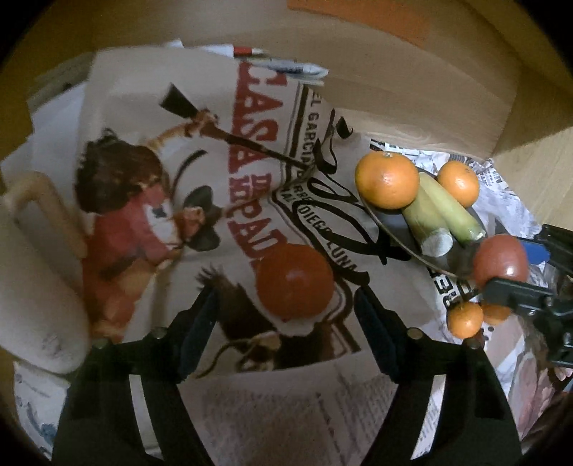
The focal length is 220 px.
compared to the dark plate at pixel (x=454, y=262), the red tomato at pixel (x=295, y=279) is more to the left in this shot.
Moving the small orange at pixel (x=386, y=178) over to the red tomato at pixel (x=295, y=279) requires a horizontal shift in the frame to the left.
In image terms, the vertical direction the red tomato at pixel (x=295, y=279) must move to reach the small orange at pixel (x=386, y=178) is up.
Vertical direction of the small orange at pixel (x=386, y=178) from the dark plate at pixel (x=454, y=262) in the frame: up
